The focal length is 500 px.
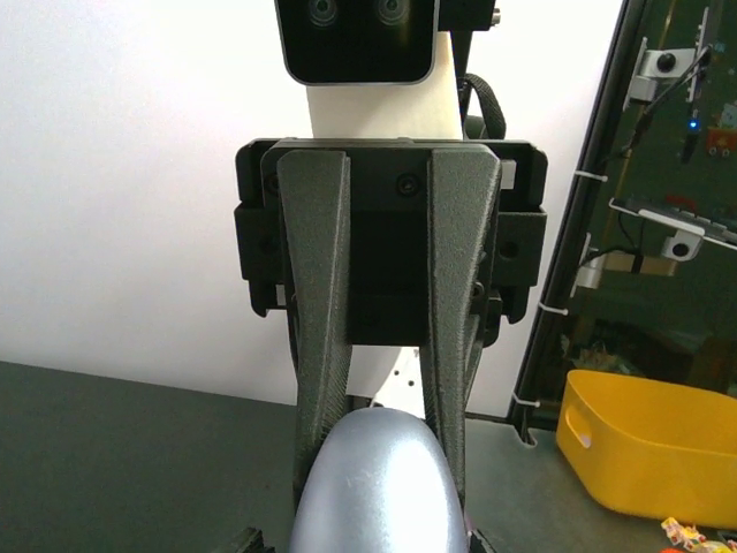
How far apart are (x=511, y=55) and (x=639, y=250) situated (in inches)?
14.13

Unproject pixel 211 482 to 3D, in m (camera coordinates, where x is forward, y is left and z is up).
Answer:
(0.566, 0.179, -0.234)

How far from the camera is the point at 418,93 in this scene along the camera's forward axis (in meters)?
0.153

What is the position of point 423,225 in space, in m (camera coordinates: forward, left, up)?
(0.157, -0.017, 0.016)

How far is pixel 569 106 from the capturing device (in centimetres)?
71.7

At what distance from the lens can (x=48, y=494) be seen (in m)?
0.504

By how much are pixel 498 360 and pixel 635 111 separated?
0.420 meters

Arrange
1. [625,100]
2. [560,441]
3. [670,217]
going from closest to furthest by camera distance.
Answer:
[670,217] < [625,100] < [560,441]

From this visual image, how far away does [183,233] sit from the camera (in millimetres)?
743

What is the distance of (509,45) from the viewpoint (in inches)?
27.41

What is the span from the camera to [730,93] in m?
1.115

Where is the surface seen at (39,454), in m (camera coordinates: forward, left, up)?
(0.558, 0.372, -0.201)

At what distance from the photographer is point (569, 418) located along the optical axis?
731 mm

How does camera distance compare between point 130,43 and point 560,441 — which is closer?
point 130,43

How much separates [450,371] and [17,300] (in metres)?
0.851

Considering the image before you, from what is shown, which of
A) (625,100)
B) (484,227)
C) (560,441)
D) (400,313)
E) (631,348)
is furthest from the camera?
(631,348)

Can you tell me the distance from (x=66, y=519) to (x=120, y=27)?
607 mm

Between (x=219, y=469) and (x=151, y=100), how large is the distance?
0.503m

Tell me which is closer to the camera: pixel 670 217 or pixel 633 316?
pixel 670 217

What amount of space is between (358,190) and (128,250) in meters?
0.692

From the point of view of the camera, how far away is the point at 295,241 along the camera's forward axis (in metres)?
0.134

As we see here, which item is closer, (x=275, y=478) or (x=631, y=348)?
(x=275, y=478)

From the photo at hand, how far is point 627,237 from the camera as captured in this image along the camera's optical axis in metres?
0.765
